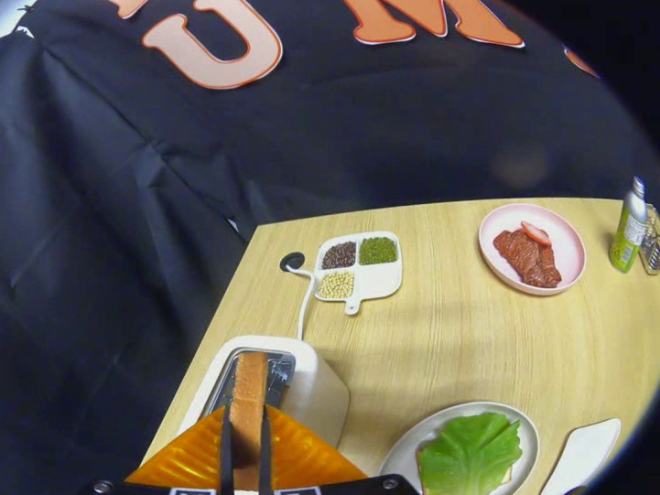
In this image, the depth of the leafy greens at (468, 459) is roughly 223 mm.
In this image, the depth of the pale wooden table at (477, 349) is roughly 360 mm.
In this image, the depth of the white divided dish at (376, 281) is roughly 495 mm.
In this image, the depth of the white toaster at (308, 386) is roughly 232 mm.
In this image, the depth of the spot at pixel (337, 421) is roughly 301 mm.
